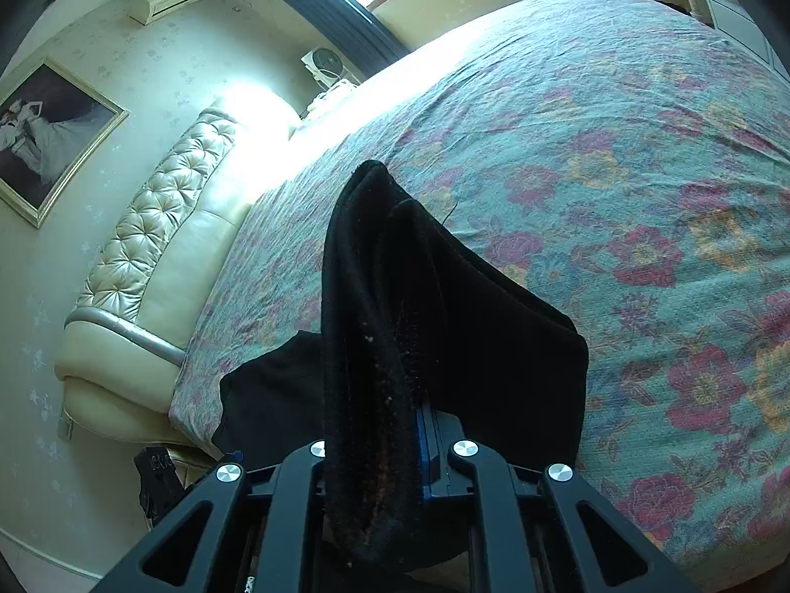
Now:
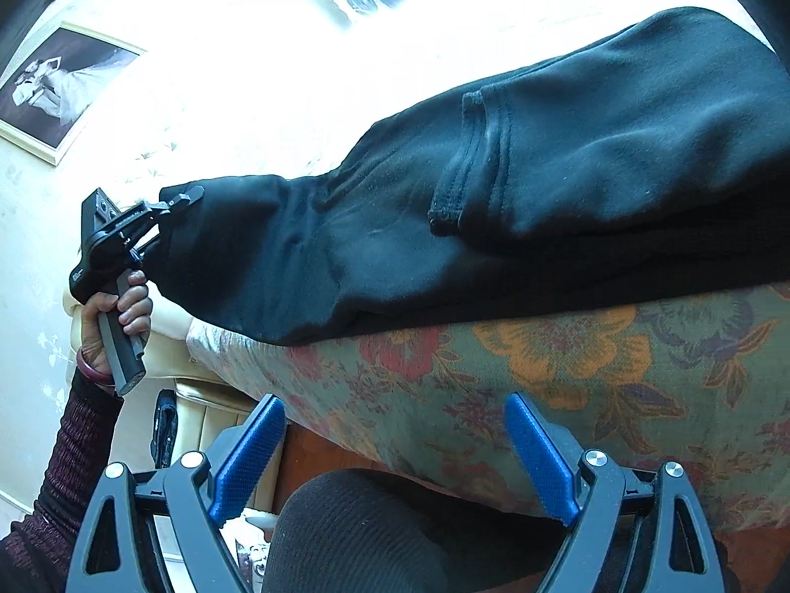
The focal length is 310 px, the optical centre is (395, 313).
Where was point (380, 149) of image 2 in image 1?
[304, 362]
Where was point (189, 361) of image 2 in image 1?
[169, 429]
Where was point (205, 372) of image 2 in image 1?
[184, 438]
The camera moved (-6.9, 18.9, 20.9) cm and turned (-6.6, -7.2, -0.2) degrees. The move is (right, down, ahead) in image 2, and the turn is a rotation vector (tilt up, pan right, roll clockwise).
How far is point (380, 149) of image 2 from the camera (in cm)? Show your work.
In image 1: (304, 362)
Lens distortion: too large to triangulate
Depth ≈ 28.6 cm
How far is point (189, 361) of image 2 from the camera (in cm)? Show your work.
In image 1: (169, 429)
Lens distortion: too large to triangulate
Depth ≈ 92.1 cm
